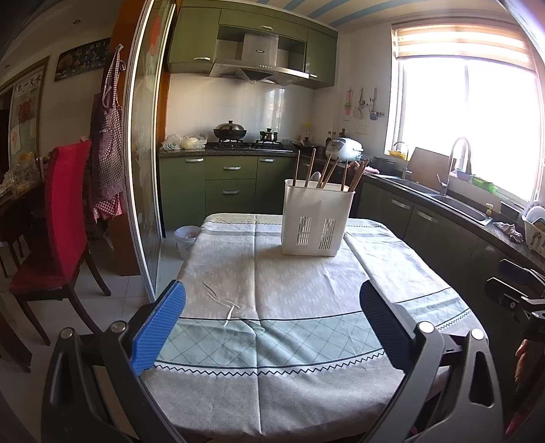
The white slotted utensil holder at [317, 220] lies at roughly 0.441 m from the camera.
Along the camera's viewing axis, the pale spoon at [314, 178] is 0.467 m out.
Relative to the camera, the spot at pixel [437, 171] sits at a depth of 1.139 m.
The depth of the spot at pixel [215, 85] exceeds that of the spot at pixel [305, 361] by 1.661 m.
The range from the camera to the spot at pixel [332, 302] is 0.344 m.
